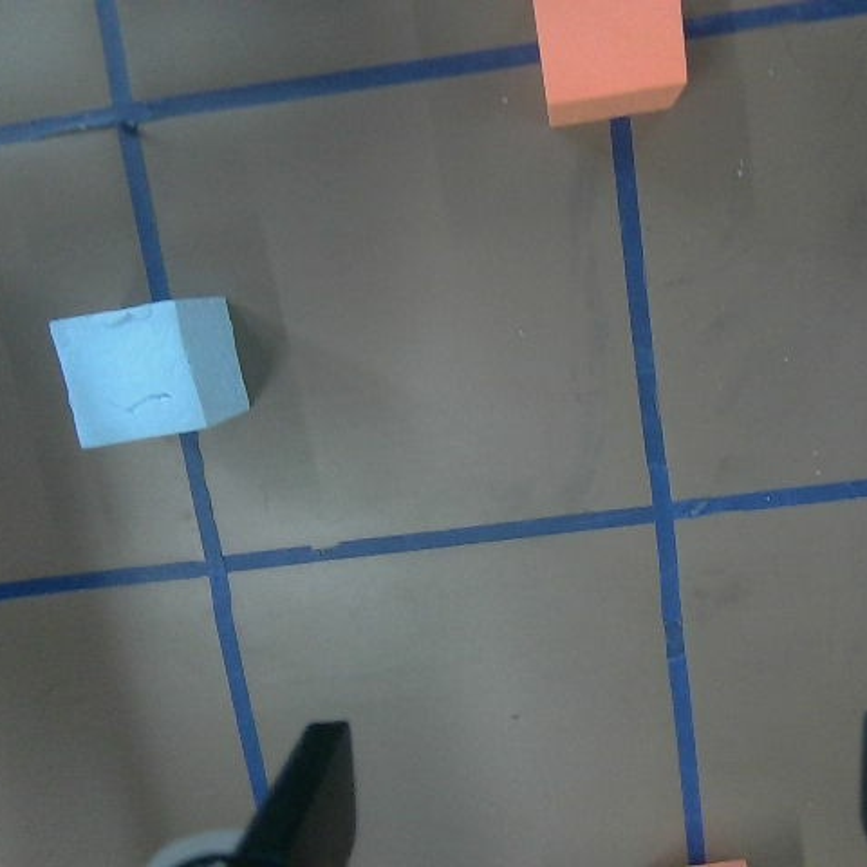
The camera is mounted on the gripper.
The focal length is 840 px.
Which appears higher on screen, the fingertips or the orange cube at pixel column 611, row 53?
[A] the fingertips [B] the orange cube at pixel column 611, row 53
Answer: B
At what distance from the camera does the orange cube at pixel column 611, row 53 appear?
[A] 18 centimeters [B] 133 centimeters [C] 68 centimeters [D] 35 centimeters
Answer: D
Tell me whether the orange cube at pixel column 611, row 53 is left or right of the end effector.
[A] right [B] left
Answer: A
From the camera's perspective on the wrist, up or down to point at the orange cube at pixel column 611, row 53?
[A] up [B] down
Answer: A
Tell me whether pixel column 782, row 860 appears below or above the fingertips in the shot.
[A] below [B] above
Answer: A
